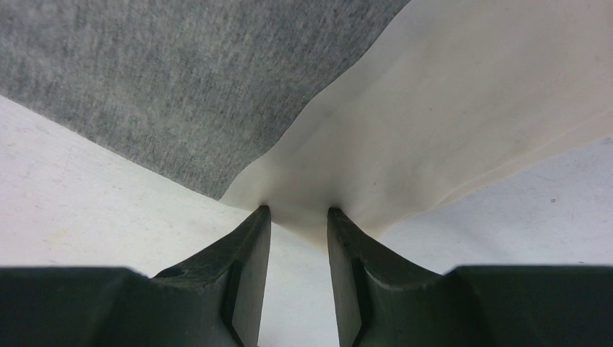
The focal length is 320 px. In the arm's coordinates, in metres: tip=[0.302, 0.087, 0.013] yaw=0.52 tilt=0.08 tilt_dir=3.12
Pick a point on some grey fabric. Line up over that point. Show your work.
Grey fabric: at (181, 79)
Where the gripper would land: (297, 211)
Offset right in the picture ≈ -0.036 m
Offset up in the picture ≈ 0.069 m
Picture right, in the arm's axes = (cos(yaw), sin(yaw)) = (cos(0.52), sin(0.52)) = (0.868, 0.497)
Picture up, in the arm's axes = (-sin(yaw), cos(yaw)) = (-0.497, 0.868)
Move = offset right × picture right + offset up × picture up = -0.036 × (0.868, 0.497) + 0.069 × (-0.497, 0.868) = (-0.066, 0.042) m
Target = tip + move = (0.302, 0.087) + (-0.066, 0.042) = (0.236, 0.129) m
Length of the move = √((-0.066)² + 0.042²) = 0.078 m
Lined up before moving (within 0.02 m)? 0.078 ≥ 0.02, so no
